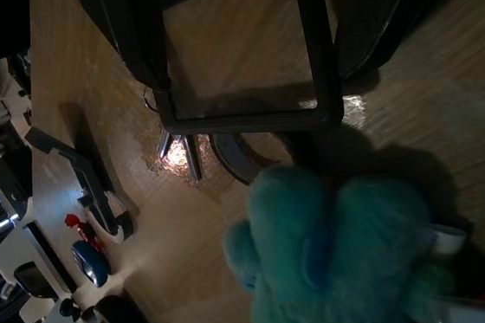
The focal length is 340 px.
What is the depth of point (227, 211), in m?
0.204
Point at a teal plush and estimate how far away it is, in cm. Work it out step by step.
Position in the image: (324, 263)
Endpoints: (224, 247), (422, 247)
Size in the image = 422 - 224 = 198 px
Actual size ≈ 7.2 cm
Distance = focal length · actual size / size in the image = 340 · 7.2 / 198 = 12.4 cm
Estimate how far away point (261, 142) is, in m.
0.155
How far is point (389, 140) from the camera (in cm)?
11.6
